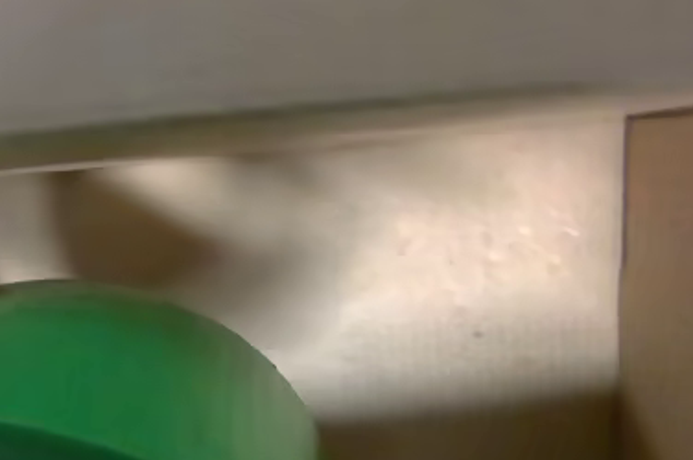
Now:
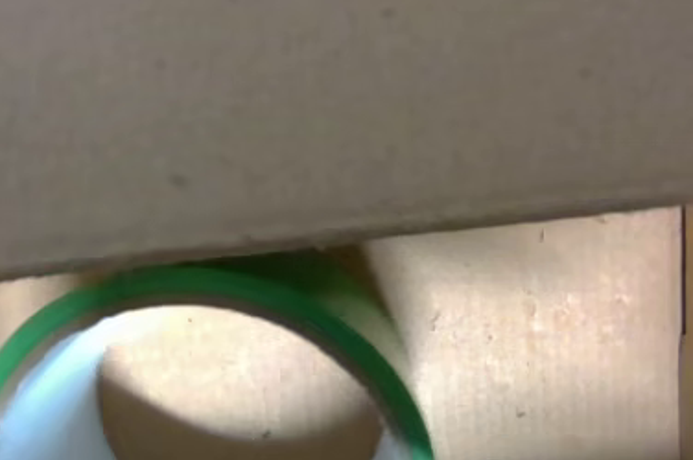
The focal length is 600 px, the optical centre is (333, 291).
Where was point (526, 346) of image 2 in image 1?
[483, 273]
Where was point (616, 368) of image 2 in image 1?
[563, 295]
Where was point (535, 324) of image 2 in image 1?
[491, 253]
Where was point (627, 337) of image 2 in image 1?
[574, 267]
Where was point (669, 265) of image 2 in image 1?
[613, 202]
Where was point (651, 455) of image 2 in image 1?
[593, 374]
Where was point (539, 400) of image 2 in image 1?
[494, 322]
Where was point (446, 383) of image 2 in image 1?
[413, 305]
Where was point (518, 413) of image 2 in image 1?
[476, 333]
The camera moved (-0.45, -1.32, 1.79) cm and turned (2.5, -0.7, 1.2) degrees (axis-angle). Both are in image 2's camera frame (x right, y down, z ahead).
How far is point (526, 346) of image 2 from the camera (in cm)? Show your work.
Match in image 1: (483, 273)
Lens distortion: small
Corrected for the turn = (483, 273) rotated by (-2.5, 0.7, -1.2) degrees = (491, 296)
Disparity in y = 296 − 346 = -50 px
Pixels from centre = 296 − 291 = 5 px
Depth = (focal length × move down − pixels from centre × move ahead) / disparity = (600 × (-1.32) − 5 × 1.79) / (-50) = (-792 − 8.95) / (-50) = -800.95 / (-50) = 16.0 cm
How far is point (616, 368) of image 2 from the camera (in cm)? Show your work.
Match in image 1: (563, 295)
Lens distortion: small
Corrected for the turn = (563, 295) rotated by (-2.5, 0.7, -1.2) degrees = (572, 316)
Disparity in y = 316 − 368 = -52 px
Pixels from centre = 316 − 291 = 25 px
Depth = (focal length × move down − pixels from centre × move ahead) / disparity = (600 × (-1.32) − 25 × 1.79) / (-52) = (-792 − 44.75) / (-52) = -836.75 / (-52) = 16.1 cm
